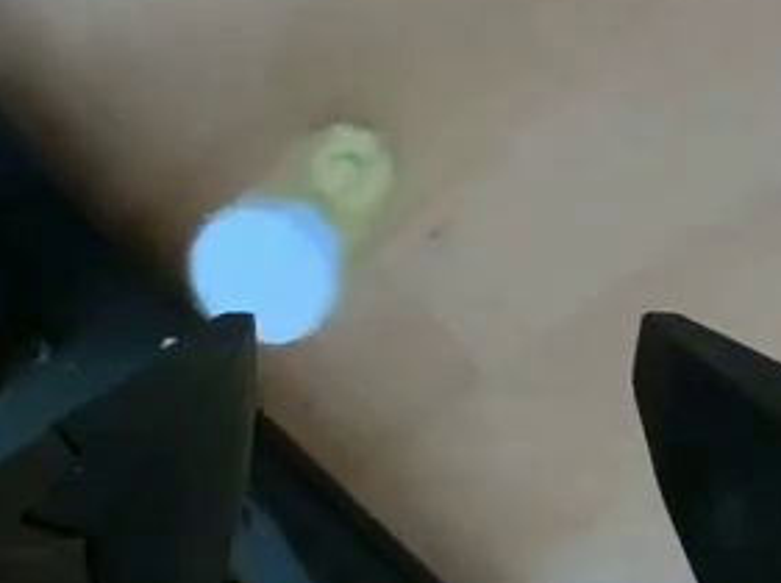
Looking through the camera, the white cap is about 6.3 in away.
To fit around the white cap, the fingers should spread 1.1 in.
